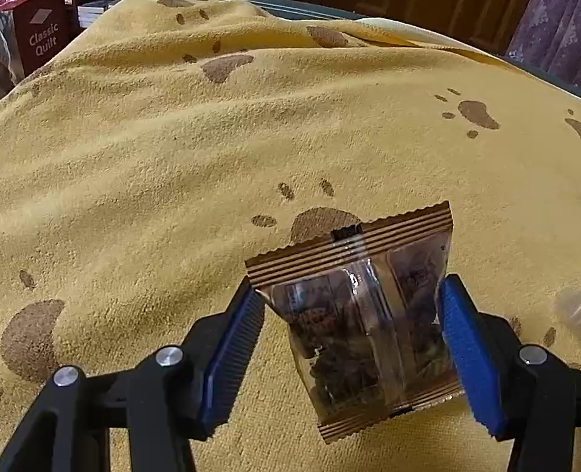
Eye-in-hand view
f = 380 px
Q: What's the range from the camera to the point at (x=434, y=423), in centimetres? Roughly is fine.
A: It's about 15 cm away.
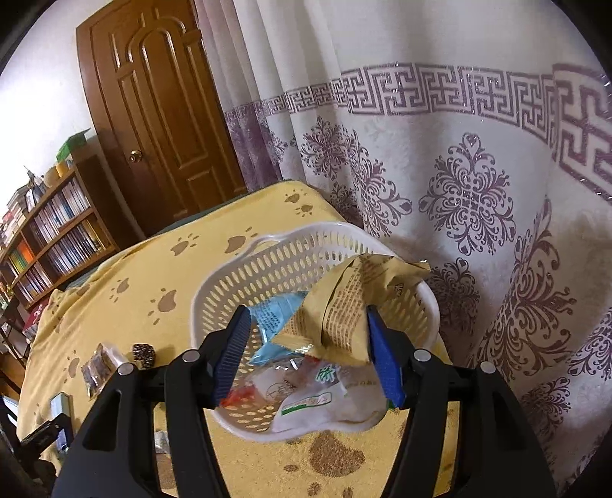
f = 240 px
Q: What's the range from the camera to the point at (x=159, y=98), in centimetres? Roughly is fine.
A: It's about 89 cm away.
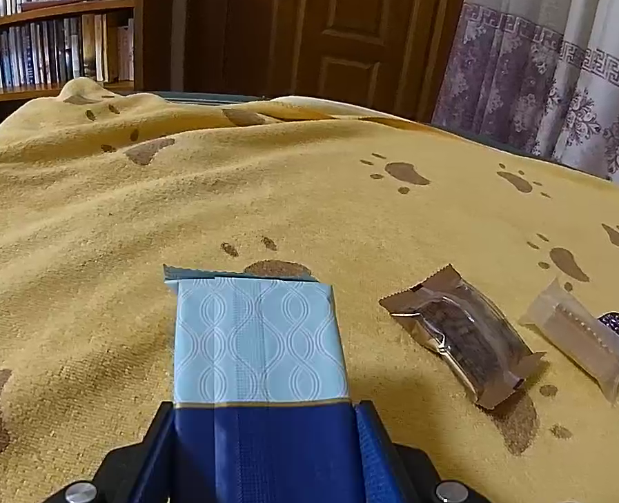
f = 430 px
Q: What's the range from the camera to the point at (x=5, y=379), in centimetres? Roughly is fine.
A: It's about 14 cm away.
